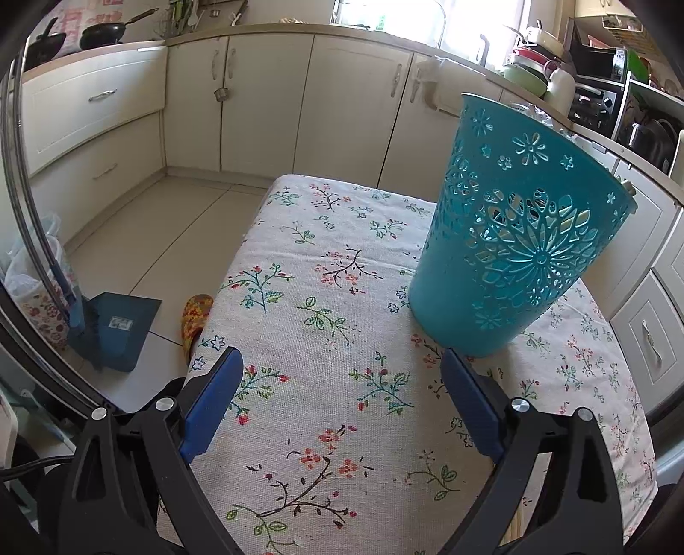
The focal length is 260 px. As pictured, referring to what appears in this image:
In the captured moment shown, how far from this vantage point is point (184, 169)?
43.42 inches

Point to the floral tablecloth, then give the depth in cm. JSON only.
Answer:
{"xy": [325, 325], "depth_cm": 17.4}

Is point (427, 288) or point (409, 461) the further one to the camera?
point (427, 288)

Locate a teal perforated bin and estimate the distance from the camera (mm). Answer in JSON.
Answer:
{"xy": [517, 239], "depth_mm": 109}

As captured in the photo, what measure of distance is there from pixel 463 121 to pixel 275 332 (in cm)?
17.2

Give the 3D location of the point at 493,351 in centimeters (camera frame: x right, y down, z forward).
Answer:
(12.1, 5.9, 17.7)

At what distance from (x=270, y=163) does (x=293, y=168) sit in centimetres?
10.6

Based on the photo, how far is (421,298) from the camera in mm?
186

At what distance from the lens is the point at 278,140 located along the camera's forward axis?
98.0 centimetres

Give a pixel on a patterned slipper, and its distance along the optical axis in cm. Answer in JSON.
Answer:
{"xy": [195, 316], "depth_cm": 54.1}

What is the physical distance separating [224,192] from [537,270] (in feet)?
4.120

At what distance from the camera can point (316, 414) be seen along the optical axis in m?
0.129

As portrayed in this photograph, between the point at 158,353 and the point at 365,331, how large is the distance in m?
0.605

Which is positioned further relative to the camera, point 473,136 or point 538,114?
point 538,114

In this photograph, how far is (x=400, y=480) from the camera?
107 mm

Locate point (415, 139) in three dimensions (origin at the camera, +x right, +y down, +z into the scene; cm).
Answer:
(29.5, -54.0, 89.9)

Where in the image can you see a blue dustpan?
(116, 329)

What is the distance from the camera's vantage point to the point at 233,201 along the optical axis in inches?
41.80

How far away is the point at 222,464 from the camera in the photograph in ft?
0.313

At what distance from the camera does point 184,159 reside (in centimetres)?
106.6

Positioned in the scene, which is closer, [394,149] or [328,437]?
[328,437]
